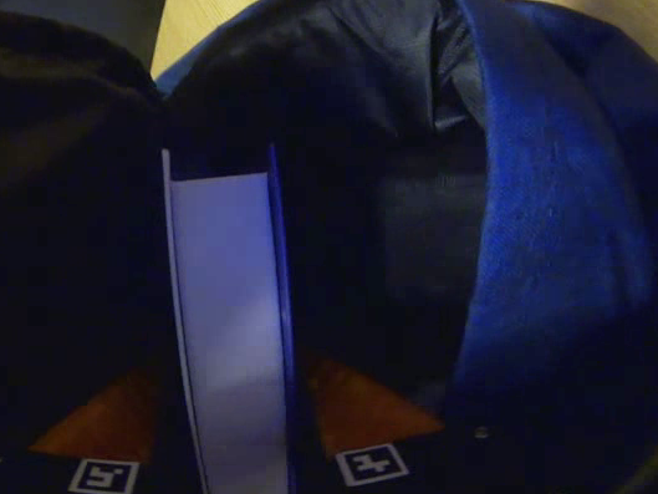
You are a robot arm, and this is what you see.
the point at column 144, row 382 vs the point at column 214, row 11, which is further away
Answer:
The point at column 214, row 11.
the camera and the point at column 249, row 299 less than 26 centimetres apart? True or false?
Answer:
True.
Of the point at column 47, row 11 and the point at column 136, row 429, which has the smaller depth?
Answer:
The point at column 136, row 429.
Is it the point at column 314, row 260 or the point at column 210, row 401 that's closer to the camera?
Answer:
The point at column 210, row 401.
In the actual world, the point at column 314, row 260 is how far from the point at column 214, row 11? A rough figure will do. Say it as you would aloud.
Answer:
Thirty centimetres.
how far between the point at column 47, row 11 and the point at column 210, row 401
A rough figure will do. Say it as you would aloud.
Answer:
Forty-nine centimetres.
